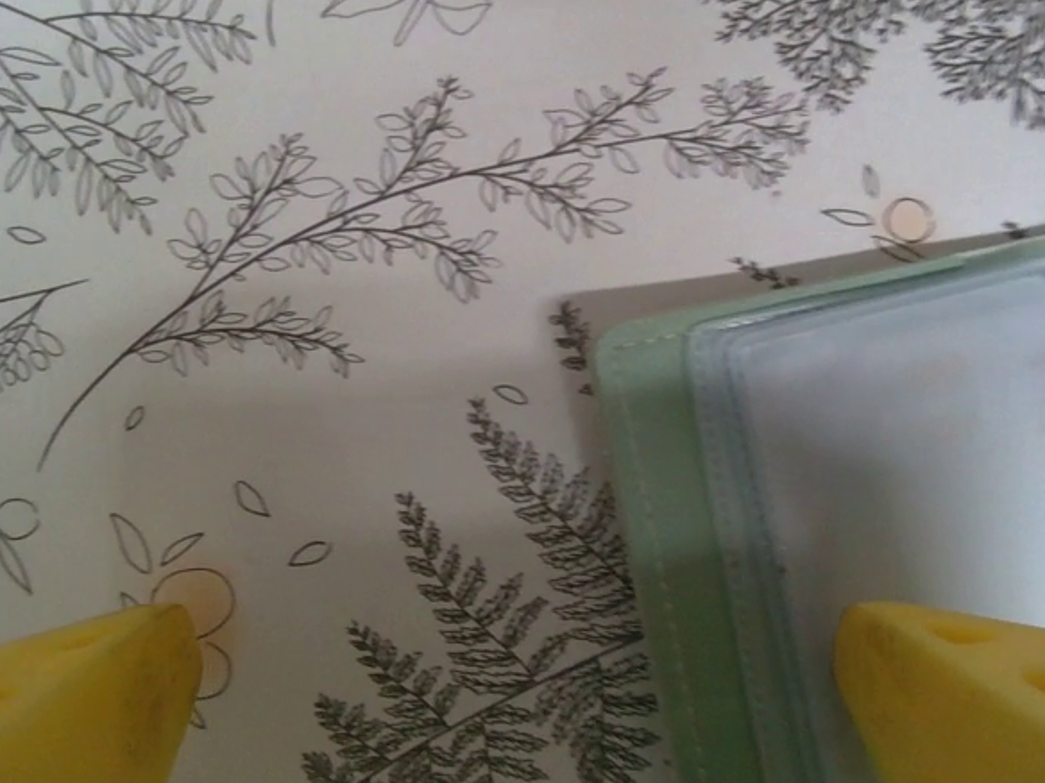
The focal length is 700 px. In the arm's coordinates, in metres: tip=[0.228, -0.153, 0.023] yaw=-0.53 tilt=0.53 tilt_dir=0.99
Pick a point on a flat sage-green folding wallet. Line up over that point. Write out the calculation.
Flat sage-green folding wallet: at (648, 538)
Going straight down, the gripper lands at: (539, 609)
Offset right in the picture ≈ 0.016 m
Offset up in the picture ≈ 0.012 m
Picture right, in the arm's axes = (cos(yaw), sin(yaw)) = (cos(-0.53), sin(-0.53)) = (0.863, -0.506)
Picture up, in the arm's axes = (-sin(yaw), cos(yaw)) = (0.506, 0.863)
Move = offset right × picture right + offset up × picture up = 0.016 × (0.863, -0.506) + 0.012 × (0.506, 0.863) = (0.020, 0.002) m
Goal = tip + move = (0.228, -0.153) + (0.020, 0.002) = (0.248, -0.151) m
Distance to move = √(0.020² + 0.002²) = 0.02010 m
Lined up already (within 0.02 m)? 0.02010 ≥ 0.02, so no
